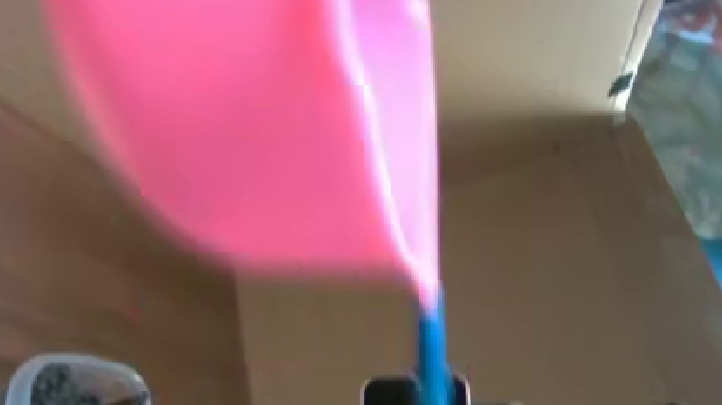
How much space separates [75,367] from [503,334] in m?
0.591

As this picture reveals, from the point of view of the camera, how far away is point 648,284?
2.693ft

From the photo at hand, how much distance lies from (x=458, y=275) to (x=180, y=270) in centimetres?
43.6

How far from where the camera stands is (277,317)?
1.024 m

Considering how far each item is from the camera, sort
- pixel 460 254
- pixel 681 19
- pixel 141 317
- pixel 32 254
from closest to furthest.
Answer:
pixel 32 254
pixel 141 317
pixel 460 254
pixel 681 19

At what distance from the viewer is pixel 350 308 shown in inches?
38.91

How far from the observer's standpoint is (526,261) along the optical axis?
2.932 feet

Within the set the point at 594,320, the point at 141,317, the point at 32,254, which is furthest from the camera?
the point at 594,320

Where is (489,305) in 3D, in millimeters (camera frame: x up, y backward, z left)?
(-165, -883, -207)

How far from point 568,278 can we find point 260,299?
54.5 cm

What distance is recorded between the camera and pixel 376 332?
3.127 feet

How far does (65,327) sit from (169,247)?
276 millimetres

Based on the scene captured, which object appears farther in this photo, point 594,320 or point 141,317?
point 594,320

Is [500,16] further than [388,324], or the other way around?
[388,324]

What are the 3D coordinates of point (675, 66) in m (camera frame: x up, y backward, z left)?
(0.595, -2.362, -1.377)

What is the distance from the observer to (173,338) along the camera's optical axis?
0.803 metres

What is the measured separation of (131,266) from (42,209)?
0.151m

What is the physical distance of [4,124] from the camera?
63.0 cm

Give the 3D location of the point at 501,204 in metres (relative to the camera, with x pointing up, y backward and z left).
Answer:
(-0.004, -0.944, -0.241)

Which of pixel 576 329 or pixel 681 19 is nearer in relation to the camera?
pixel 576 329

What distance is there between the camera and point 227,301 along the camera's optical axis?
1012 millimetres

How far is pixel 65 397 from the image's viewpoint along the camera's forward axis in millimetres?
508

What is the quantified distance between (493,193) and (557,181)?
110 mm
